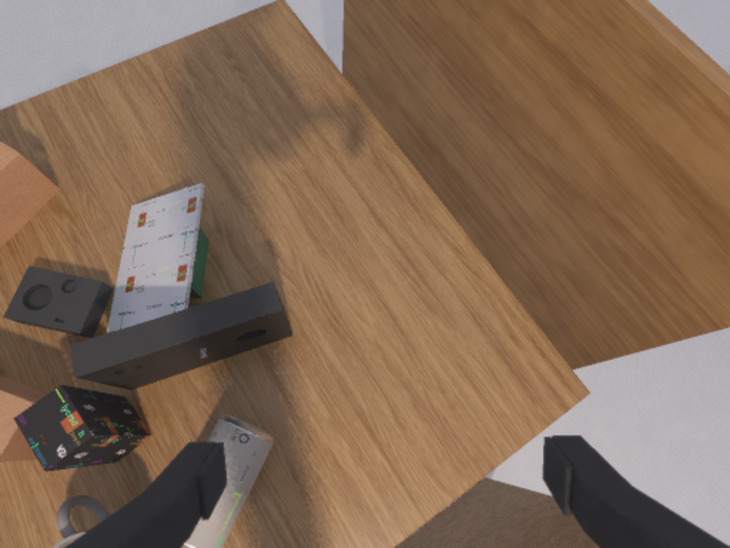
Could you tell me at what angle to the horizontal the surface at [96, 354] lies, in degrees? 0
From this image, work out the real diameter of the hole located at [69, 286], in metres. 0.018
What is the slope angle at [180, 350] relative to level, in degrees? 89
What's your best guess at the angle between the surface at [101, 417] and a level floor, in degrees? 90
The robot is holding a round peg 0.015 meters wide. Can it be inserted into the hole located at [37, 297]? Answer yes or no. Yes
